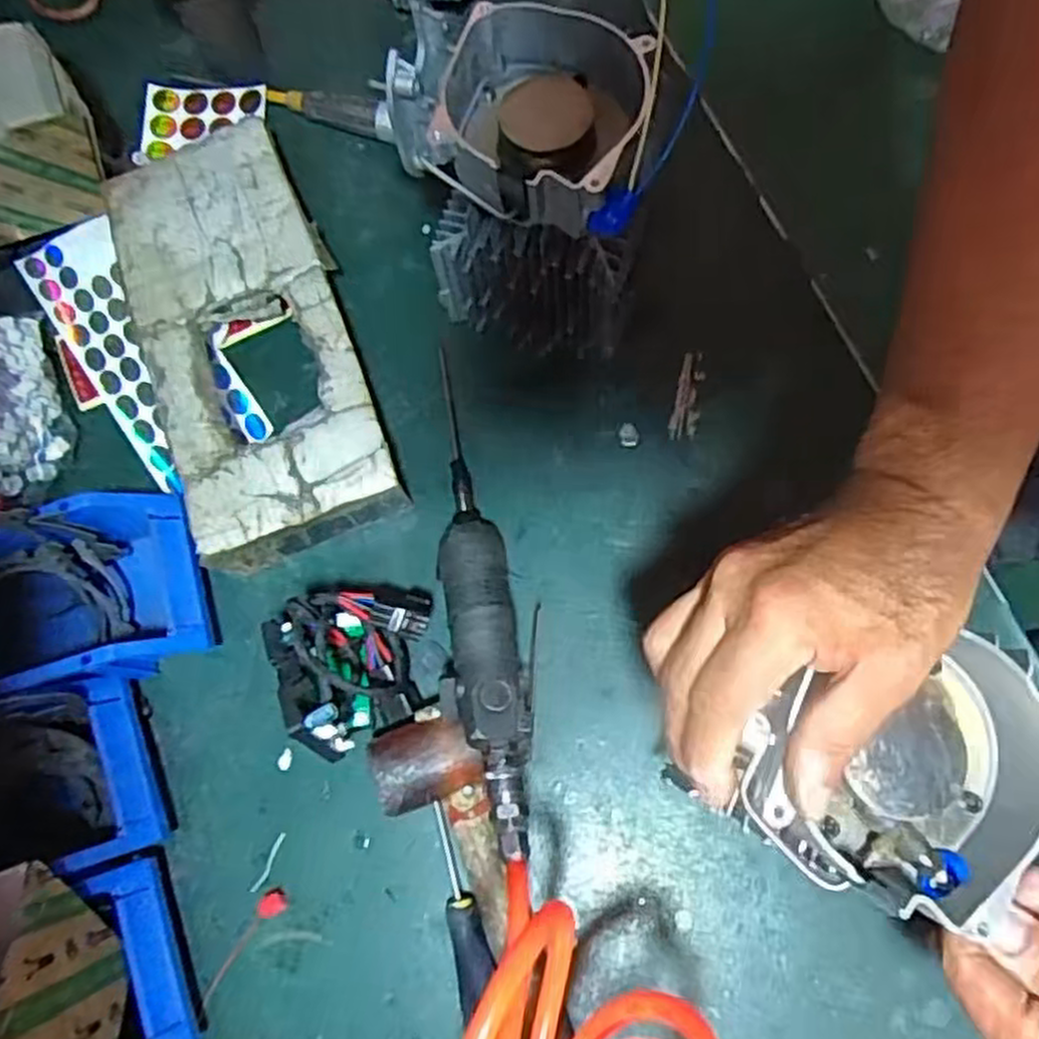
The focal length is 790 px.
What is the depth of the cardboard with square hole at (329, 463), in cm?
58.9
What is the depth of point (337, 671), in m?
0.47
